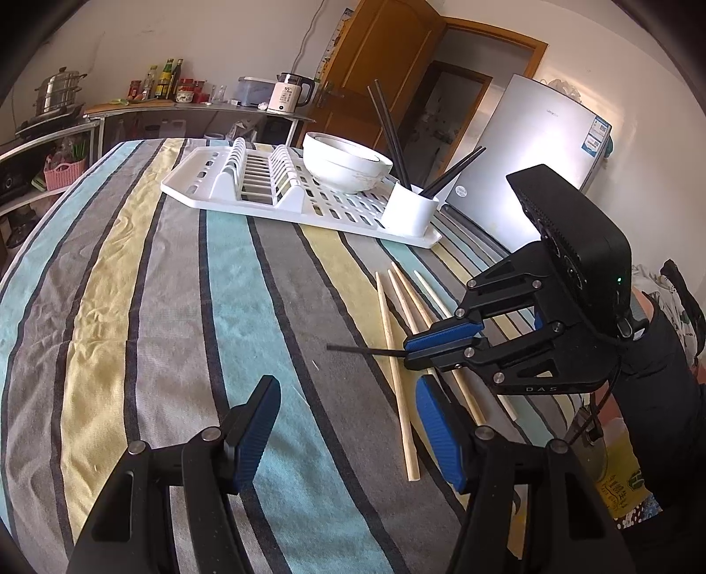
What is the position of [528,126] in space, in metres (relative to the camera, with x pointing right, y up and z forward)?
(0.729, 0.744, 0.735)

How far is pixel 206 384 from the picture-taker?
129 millimetres

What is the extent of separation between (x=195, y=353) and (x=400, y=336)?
0.511 ft

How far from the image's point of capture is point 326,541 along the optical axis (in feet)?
0.30

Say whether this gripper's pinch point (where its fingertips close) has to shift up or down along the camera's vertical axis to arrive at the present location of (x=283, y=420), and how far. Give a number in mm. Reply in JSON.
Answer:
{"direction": "down", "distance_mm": 25}

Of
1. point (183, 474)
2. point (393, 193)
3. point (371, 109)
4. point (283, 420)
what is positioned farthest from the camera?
point (371, 109)

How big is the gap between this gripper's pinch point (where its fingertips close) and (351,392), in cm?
3.7

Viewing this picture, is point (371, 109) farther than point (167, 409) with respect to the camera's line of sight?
Yes

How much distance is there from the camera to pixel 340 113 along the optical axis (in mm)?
1382

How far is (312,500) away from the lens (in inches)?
4.19

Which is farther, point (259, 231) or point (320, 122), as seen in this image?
point (320, 122)

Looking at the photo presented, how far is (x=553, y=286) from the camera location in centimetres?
13.1

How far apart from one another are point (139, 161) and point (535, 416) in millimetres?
640

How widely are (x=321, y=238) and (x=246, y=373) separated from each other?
0.613 feet

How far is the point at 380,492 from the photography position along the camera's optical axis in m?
0.12

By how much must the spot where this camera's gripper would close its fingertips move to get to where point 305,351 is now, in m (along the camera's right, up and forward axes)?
(-0.029, 0.007, 0.043)

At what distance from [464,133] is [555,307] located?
3.16m

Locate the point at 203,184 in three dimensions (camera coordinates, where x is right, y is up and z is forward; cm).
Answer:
(-17.9, 15.2, 27.1)

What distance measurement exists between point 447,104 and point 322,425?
4.19 meters

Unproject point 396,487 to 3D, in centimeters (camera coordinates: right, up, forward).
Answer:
(2.5, -9.8, 12.4)

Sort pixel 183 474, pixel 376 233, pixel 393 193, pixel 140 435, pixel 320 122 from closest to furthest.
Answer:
pixel 183 474, pixel 140 435, pixel 376 233, pixel 393 193, pixel 320 122

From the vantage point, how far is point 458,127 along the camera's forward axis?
2.94 m

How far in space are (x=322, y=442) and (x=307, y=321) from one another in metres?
0.09

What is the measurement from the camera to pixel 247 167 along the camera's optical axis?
0.38m

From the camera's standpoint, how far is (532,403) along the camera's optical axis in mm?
220

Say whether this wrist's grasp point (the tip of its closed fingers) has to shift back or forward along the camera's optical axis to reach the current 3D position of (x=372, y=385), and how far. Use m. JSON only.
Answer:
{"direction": "forward", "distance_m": 0.043}

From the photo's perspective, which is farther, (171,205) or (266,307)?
(171,205)
